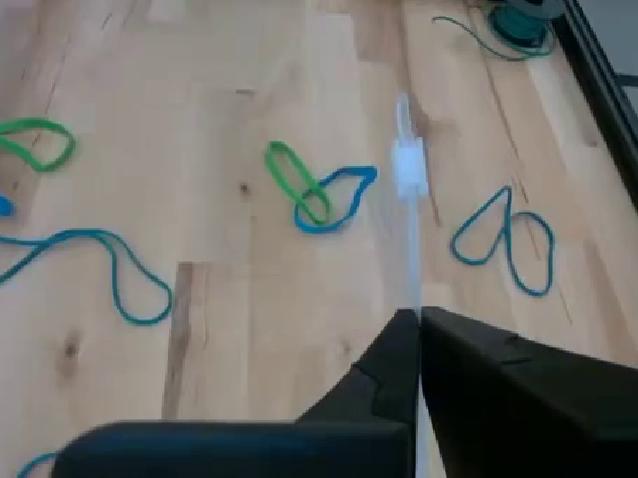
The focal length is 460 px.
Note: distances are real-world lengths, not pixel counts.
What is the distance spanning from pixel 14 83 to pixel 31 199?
0.106m

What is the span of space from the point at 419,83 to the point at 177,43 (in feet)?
0.686

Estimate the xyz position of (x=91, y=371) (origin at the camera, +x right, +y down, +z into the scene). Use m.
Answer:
(-0.121, 0.071, 0.259)

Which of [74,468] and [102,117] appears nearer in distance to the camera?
[74,468]

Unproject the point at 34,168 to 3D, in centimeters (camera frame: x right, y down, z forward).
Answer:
(-18.3, -4.6, 32.1)

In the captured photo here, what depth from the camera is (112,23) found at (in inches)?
15.77

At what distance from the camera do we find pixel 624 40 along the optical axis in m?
1.773

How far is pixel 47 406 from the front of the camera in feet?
0.815

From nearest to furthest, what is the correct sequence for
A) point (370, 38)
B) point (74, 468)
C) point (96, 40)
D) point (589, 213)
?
point (74, 468) < point (589, 213) < point (96, 40) < point (370, 38)

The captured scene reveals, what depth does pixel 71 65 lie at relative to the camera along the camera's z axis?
0.371m

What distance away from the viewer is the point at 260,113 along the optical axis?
36.7 cm

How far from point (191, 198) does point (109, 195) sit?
5.1 centimetres

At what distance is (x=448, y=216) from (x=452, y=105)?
0.401 ft

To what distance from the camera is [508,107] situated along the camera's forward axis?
40.3 cm

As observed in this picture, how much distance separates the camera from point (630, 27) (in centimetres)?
182.8

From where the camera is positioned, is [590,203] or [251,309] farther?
[590,203]

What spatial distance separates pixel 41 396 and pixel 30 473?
36 millimetres

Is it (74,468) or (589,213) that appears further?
(589,213)

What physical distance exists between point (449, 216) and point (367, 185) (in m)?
0.065

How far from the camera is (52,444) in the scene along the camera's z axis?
0.240 m

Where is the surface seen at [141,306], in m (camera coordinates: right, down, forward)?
(-0.102, 0.040, 0.279)

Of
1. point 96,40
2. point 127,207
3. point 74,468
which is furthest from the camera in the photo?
point 96,40

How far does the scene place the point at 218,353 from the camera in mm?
269
